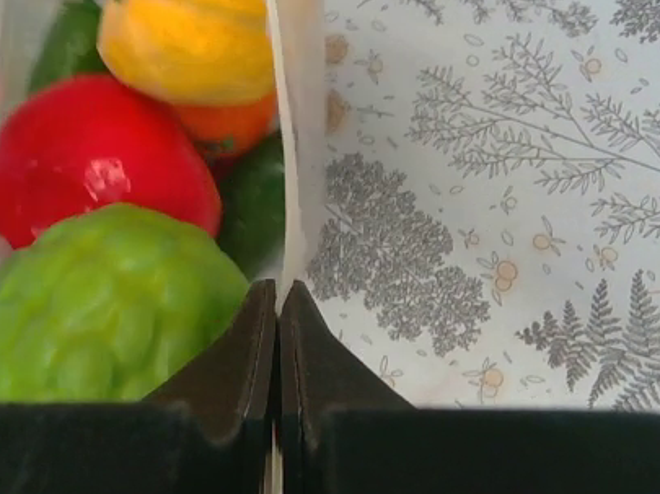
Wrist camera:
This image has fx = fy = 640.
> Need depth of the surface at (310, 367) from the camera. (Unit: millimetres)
approx. 94mm
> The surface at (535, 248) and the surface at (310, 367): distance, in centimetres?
approx. 28.7cm
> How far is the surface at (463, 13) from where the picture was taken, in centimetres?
approx. 36.0cm
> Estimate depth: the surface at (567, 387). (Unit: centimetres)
approx. 35.6cm
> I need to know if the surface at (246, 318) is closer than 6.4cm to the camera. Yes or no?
no
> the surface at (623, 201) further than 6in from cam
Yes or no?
yes
